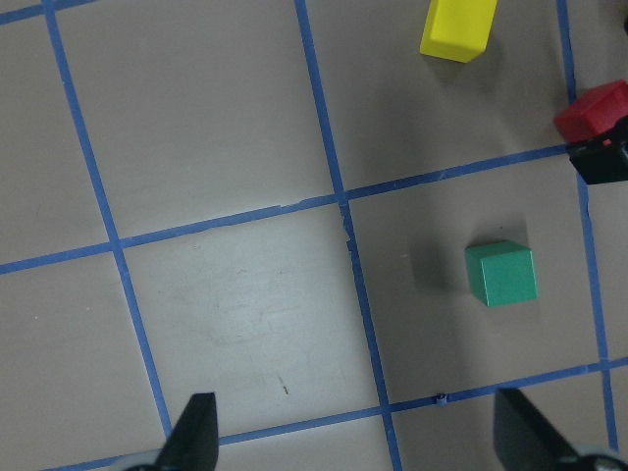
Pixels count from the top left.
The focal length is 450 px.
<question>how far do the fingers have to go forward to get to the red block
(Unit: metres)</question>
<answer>0.258 m in the pointing direction.</answer>
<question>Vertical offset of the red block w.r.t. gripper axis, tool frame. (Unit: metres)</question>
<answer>It's 0.139 m up.</answer>
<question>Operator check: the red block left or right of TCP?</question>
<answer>Hmm, right.</answer>
